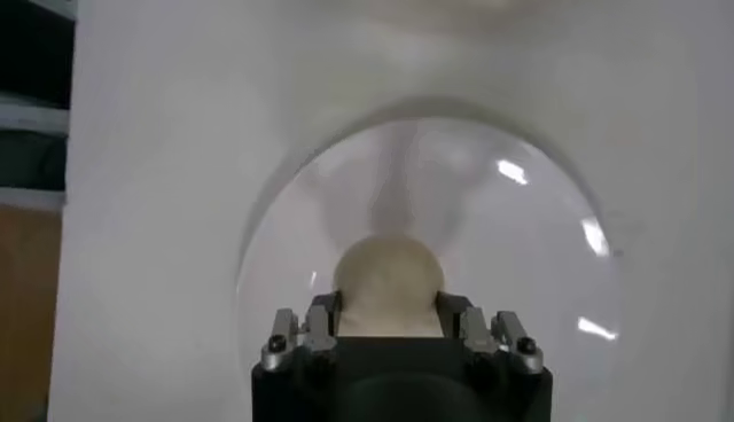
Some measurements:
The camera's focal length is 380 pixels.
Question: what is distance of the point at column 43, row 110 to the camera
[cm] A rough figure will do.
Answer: Estimated at 75 cm.

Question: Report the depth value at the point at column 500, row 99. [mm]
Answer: About 330 mm from the camera.

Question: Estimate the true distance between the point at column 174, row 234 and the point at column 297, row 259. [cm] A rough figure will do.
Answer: Roughly 10 cm in a straight line.

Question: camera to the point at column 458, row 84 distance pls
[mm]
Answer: I'd estimate 325 mm.

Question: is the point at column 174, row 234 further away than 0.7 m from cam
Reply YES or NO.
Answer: NO

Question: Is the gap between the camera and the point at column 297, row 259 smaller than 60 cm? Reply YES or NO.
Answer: YES

